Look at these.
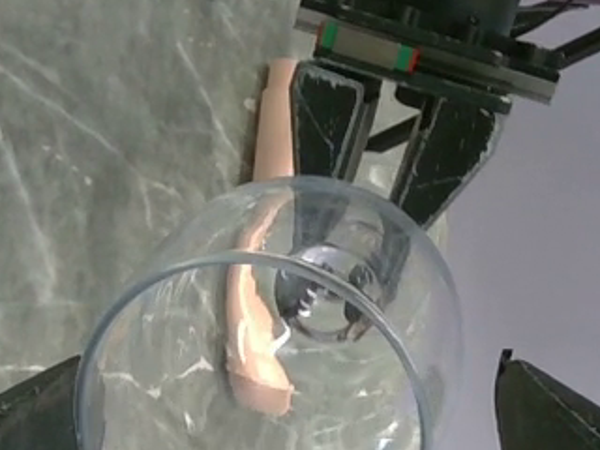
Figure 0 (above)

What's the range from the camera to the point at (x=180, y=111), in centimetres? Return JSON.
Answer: {"result_cm": 44.5}
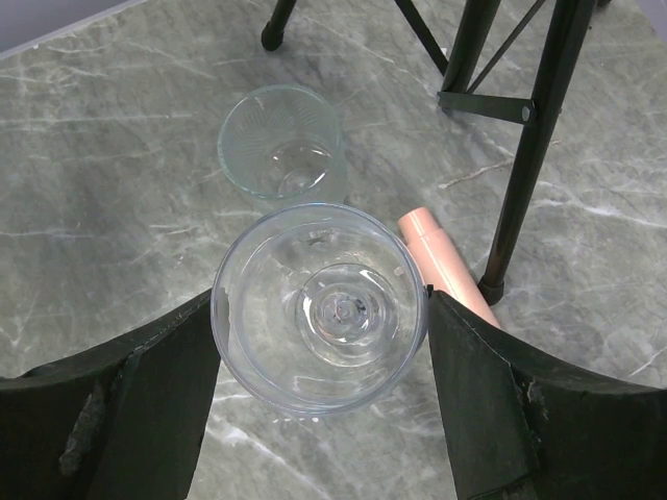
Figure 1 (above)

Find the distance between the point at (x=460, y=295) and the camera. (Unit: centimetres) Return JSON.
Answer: {"result_cm": 27.9}
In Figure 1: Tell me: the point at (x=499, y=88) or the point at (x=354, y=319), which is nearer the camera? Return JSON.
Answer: {"result": "point at (x=354, y=319)"}
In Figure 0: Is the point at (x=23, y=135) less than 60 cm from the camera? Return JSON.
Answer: {"result": true}
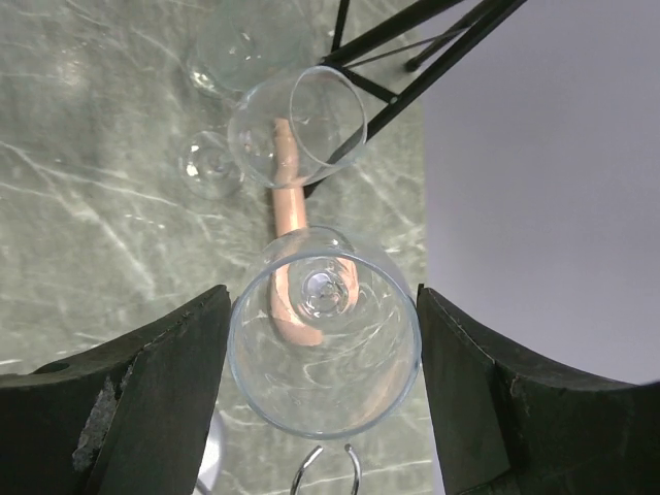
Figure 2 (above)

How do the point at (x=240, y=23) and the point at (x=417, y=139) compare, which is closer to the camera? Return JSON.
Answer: {"result": "point at (x=240, y=23)"}
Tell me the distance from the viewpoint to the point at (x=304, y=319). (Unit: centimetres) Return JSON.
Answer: {"result_cm": 16.0}
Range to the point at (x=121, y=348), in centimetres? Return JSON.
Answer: {"result_cm": 8.9}
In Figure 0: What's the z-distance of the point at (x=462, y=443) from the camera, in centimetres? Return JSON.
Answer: {"result_cm": 64.3}
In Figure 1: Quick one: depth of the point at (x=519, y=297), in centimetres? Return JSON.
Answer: {"result_cm": 30.6}
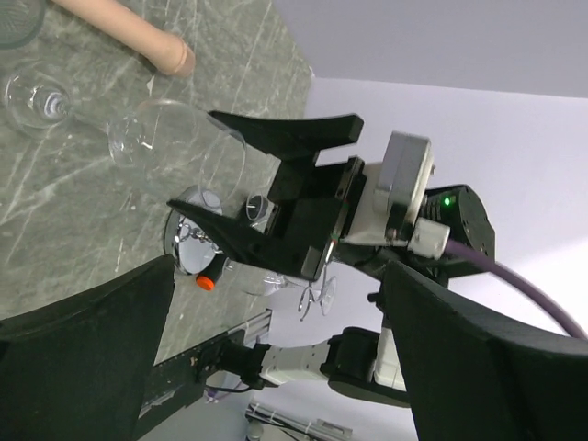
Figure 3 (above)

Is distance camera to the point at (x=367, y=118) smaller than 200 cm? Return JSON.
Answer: {"result": true}
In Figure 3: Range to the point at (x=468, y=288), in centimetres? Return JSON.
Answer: {"result_cm": 93.6}
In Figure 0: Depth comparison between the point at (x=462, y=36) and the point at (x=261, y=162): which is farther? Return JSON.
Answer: {"result": "point at (x=261, y=162)"}
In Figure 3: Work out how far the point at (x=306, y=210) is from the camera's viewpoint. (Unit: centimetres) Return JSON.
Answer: {"result_cm": 26.7}
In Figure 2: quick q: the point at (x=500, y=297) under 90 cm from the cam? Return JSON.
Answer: {"result": true}
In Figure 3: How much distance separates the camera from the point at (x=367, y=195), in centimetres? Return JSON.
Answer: {"result_cm": 24.9}
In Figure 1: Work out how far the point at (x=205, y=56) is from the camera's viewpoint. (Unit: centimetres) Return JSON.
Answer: {"result_cm": 36.5}
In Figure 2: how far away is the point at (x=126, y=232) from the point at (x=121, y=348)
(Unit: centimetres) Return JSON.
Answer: {"result_cm": 30.4}
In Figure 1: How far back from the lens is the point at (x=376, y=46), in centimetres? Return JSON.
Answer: {"result_cm": 35.6}
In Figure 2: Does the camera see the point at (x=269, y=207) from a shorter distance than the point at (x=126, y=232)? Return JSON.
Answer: {"result": false}
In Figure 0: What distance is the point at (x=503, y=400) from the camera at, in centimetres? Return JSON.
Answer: {"result_cm": 14.2}
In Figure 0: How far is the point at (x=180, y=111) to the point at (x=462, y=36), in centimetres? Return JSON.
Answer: {"result_cm": 24.7}
